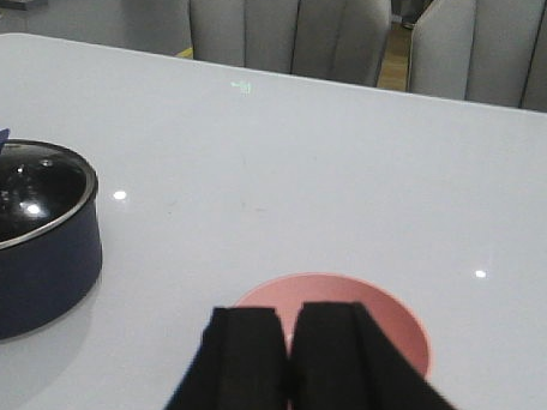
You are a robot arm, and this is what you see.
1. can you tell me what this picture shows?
a black gripper is over a round pink dish on a white table, with a dark lidded pot to the left and grey chairs behind.
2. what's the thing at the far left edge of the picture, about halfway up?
a dark blue pot with a lid
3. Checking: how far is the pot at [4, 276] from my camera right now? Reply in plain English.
The camera is 40.5 cm from the pot at [4, 276].
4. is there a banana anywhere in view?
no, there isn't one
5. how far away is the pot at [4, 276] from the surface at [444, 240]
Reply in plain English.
Straight line: 38.4 cm.
